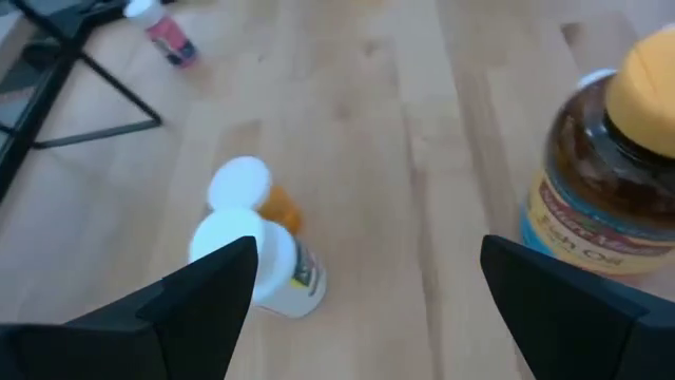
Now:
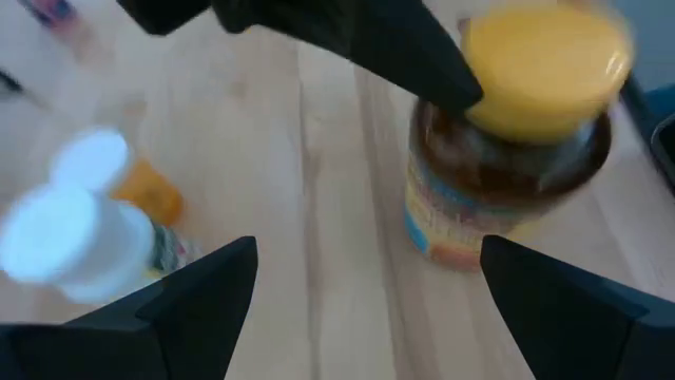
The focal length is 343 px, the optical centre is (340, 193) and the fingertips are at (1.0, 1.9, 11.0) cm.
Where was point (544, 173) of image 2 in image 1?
out of view
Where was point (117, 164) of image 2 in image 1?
[262, 185]
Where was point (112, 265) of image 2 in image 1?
[268, 276]
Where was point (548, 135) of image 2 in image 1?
out of view
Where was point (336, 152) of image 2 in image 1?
[445, 171]
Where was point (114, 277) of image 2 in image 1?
[268, 286]
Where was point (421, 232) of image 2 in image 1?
[548, 249]
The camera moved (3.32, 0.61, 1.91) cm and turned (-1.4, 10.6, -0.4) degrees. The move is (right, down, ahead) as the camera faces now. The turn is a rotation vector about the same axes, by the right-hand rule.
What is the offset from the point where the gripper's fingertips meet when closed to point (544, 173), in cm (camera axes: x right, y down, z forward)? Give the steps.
In image 1: out of view, so can't triangulate
Estimated depth ≈ 11.5 cm
Right of the camera = (x − centre x) × depth ÷ focal length = (544 − 340) × 11.5 ÷ 343 = 6.8 cm
Down from the camera = (y − centre y) × depth ÷ focal length = (173 − 193) × 11.5 ÷ 343 = -0.7 cm
Offset = (right, down, depth) − fingertips = (6.8, -0.7, 11.5) − (1.0, 1.9, 11.0) = (5.8, -2.6, 0.5) cm
Would the fingertips close on that exact spot? no
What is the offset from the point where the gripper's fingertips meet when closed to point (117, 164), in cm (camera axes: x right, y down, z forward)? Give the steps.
In image 1: (262, 185)
Lens distortion: small
Without the rotation = (262, 185) rotated by (1.4, -10.6, 0.4) degrees = (191, 175)
Shift in x = 191 − 117 = 74 px
Pixels from centre = 191 − 340 = -149 px
Depth = (focal length × move right − pixels from centre × move ahead) ÷ shift = (343 × 3.32 − (-149) × 1.91) ÷ 74 = (1138.76 − (-284.59)) ÷ 74 = 1423.35 ÷ 74 = 19.2 cm
Right of the camera = (x − centre x) × depth ÷ focal length = (117 − 340) × 19.2 ÷ 343 = -12.5 cm
Down from the camera = (y − centre y) × depth ÷ focal length = (164 − 193) × 19.2 ÷ 343 = -1.6 cm
Offset = (right, down, depth) − fingertips = (-12.5, -1.6, 19.2) − (1.0, 1.9, 11.0) = (-13.5, -3.5, 8.2) cm
Would the fingertips close on that exact spot? no
